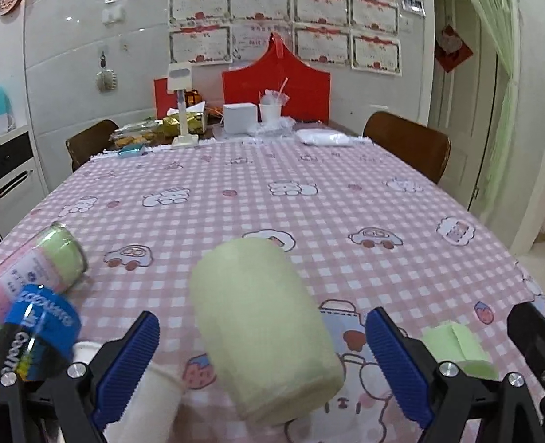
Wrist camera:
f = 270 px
Q1. Estimate how far from the lens the white cup at <144, 411> is. Measure in inches. No need to be exact. Format: JSON
A1. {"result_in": 4}

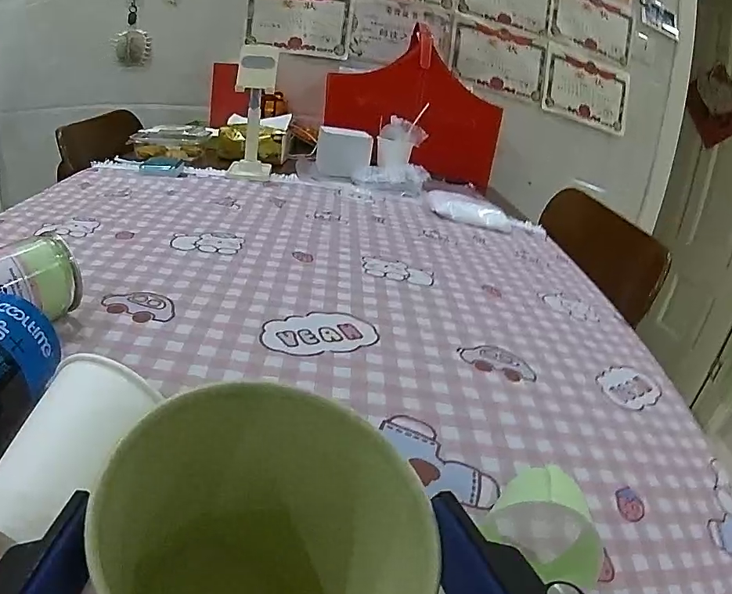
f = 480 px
Q2. Estimate how far from the lens the pale green paper cup at <264, 557> is. Measure in inches. No need to be exact. Format: JSON
A2. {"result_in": 6}

